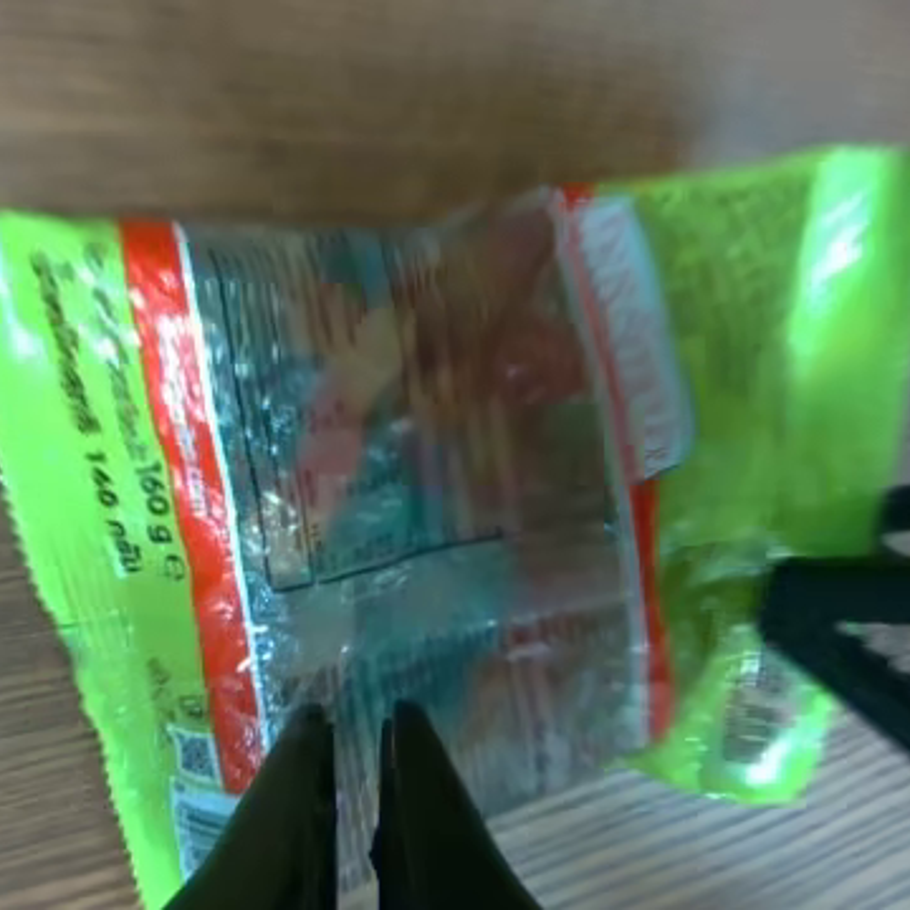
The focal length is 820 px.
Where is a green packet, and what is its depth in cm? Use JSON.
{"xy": [420, 463], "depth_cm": 13.9}
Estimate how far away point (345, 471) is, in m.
0.135
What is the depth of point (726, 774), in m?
0.178
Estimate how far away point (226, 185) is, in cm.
13.8
